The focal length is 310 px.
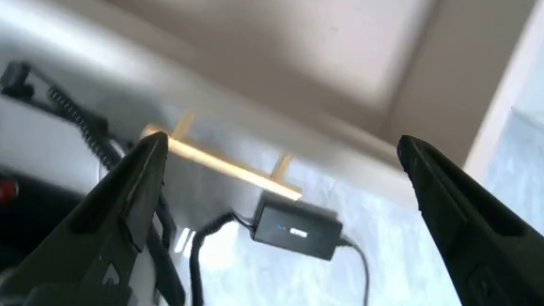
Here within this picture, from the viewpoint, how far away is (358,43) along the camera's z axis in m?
0.355

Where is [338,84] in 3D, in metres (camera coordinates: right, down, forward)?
(0.076, -0.079, 0.355)

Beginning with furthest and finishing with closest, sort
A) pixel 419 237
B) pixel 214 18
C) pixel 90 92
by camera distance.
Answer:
1. pixel 419 237
2. pixel 90 92
3. pixel 214 18

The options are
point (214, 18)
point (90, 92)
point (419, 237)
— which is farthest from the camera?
point (419, 237)

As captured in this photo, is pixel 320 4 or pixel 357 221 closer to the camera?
pixel 320 4

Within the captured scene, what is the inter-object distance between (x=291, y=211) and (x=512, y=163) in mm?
631

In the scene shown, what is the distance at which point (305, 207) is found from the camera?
0.793 m

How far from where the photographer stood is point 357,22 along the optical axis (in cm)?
35.2

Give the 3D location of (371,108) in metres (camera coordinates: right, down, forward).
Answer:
(0.116, -0.052, 0.361)

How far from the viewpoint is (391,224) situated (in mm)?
849

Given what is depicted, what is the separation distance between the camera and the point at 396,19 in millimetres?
358

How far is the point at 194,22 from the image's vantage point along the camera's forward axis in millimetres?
318

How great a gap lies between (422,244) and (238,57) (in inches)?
31.72

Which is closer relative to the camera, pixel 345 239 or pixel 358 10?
pixel 358 10

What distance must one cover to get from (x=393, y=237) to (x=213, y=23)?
76.3 cm

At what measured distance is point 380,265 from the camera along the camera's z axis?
869 mm

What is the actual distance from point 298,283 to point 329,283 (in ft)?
0.290

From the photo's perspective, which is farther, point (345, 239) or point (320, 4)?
point (345, 239)

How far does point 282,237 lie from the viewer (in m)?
0.767

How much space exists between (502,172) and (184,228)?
0.865 metres

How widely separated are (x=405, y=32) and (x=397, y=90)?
7.0 centimetres

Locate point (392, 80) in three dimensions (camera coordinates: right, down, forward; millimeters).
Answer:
(140, -85, 360)

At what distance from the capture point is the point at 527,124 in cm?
83.9
